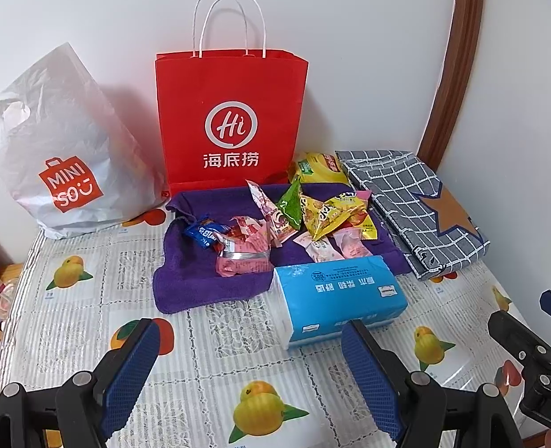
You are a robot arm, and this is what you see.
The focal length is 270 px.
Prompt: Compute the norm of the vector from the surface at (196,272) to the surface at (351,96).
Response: 496 mm

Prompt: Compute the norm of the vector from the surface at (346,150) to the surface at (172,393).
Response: 620 mm

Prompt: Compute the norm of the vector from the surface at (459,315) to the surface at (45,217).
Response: 709 mm

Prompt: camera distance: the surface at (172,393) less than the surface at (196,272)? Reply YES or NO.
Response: YES

